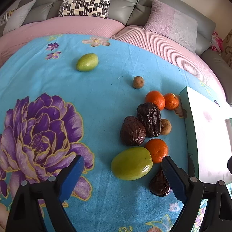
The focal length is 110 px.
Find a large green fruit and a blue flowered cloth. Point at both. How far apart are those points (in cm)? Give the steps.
Large green fruit: at (131, 166), depth ≈ 11.4 cm
Blue flowered cloth: at (102, 100), depth ≈ 17.7 cm
Offset in the image plane ≈ 9.7 cm
Depth offset = 17.7 − 11.4 = 6.3 cm
Straight-line distance = √(offset in the image plane² + depth offset²) = √(9.7² + 6.3²) = 11.6 cm
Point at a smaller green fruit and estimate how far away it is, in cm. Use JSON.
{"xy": [87, 62], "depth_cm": 18.1}
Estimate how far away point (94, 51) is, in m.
0.234
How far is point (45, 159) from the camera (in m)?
0.113
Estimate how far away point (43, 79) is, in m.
0.161
